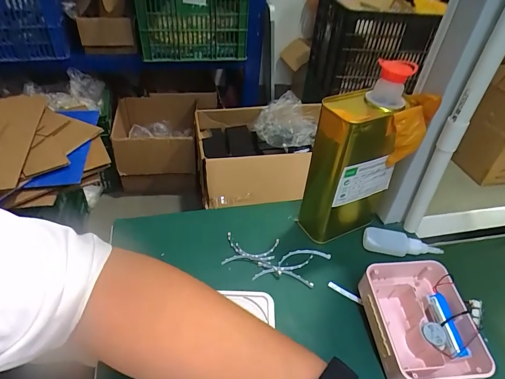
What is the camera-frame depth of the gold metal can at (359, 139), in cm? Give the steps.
Edge pixels: (380, 58), (337, 237)
Physical span across the view ≈ 24.7 cm
Span in the image = √((380 − 337)² + (237 − 58)²) = 184 px
Focal length ≈ 340 px
Depth = focal length × physical span ÷ span in the image = 340 × 24.7 ÷ 184 = 45.6 cm
